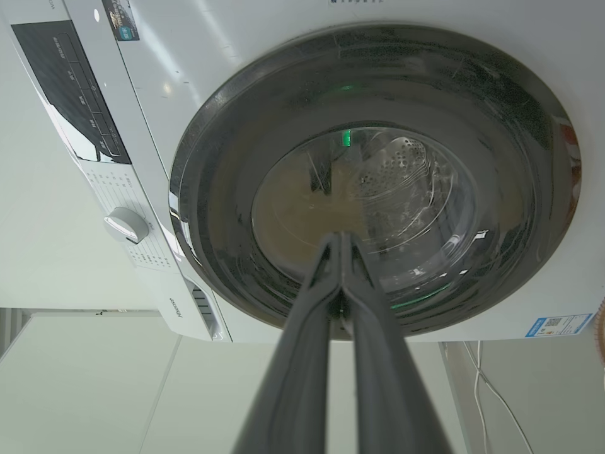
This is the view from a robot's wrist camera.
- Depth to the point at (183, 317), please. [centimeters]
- Roughly 59.6 cm from the viewpoint.
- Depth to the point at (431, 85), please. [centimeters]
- Roughly 26.2 cm from the viewpoint.
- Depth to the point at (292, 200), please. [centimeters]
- Roughly 42.7 cm from the viewpoint.
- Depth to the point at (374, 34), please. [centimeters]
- Roughly 25.8 cm from the viewpoint.
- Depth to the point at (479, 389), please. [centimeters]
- Roughly 109.0 cm from the viewpoint.
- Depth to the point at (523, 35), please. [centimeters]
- Roughly 26.8 cm from the viewpoint.
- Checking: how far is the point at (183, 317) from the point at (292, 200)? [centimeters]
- ~33.3 cm
